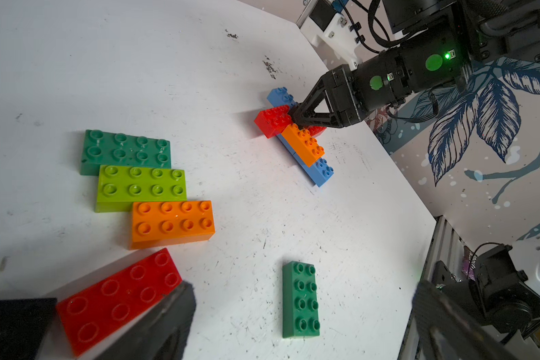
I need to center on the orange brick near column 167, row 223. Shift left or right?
left
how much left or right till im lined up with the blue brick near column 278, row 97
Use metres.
left 0.039
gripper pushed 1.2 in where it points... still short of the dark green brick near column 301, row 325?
Yes.
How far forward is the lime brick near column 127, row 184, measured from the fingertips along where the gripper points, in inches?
3.9
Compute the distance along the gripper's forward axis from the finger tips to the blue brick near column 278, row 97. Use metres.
0.310
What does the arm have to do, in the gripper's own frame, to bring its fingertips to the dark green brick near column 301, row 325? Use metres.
left 0.002, down 0.144, forward 0.068
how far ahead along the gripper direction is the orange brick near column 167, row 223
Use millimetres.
88
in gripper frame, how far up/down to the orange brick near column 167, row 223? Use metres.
down 0.043
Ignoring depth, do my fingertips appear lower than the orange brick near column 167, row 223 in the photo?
Yes.
